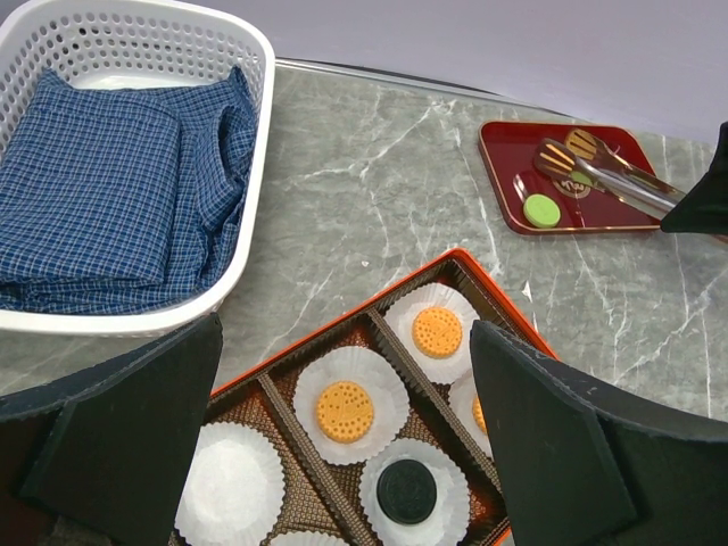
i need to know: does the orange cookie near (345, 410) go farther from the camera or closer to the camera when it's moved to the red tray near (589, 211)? farther
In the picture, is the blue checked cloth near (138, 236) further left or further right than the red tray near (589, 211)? left
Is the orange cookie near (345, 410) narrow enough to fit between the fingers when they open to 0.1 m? yes
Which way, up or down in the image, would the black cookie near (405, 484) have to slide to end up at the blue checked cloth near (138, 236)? up
